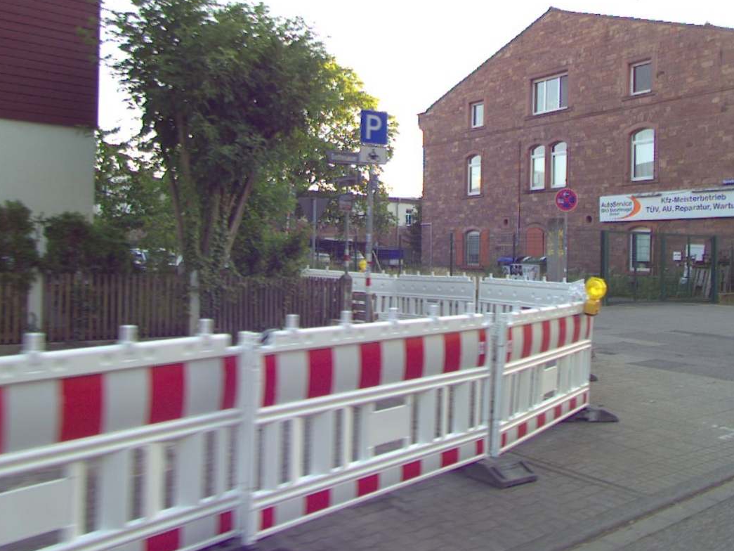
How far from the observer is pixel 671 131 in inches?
1063

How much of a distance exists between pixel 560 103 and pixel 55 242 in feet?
88.9

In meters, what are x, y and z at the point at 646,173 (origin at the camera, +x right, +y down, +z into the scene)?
(11.06, -3.89, 28.11)

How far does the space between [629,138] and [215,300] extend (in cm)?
2300

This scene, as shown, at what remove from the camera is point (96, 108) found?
10.6 m

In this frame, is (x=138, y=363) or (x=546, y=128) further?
(x=546, y=128)

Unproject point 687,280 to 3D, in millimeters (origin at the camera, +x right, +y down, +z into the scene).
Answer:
(11076, 157, 24705)

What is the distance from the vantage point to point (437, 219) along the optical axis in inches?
1507

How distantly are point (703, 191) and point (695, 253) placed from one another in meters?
3.97

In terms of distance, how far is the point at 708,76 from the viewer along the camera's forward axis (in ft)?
84.6

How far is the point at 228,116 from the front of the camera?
9994mm

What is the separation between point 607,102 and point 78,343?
25.7 metres

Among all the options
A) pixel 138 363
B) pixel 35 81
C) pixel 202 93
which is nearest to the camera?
pixel 138 363

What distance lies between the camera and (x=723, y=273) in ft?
81.1

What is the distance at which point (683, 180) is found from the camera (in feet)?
87.4

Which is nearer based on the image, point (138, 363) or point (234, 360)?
point (138, 363)

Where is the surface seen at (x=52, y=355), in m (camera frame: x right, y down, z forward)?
(-3.98, 0.97, 8.67)

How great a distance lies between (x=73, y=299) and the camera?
29.7ft

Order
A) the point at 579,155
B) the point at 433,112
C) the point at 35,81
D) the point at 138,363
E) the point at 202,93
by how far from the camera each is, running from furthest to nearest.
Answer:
the point at 433,112, the point at 579,155, the point at 35,81, the point at 202,93, the point at 138,363

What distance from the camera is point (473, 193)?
35942 millimetres

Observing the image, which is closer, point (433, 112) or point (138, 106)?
point (138, 106)

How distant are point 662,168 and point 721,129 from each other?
2492 mm

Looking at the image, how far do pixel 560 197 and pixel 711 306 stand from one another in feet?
19.6
